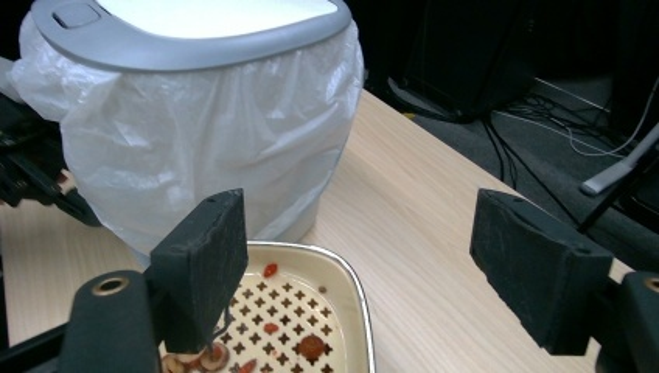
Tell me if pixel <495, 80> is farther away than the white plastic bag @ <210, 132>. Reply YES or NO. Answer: YES
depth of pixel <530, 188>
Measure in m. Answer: 1.514 m
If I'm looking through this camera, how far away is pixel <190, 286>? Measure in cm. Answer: 6.5 cm
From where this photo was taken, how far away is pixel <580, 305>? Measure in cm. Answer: 6.5 cm
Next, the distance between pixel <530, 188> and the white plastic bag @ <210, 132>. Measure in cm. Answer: 163.4 cm
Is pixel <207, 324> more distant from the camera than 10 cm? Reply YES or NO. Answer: NO
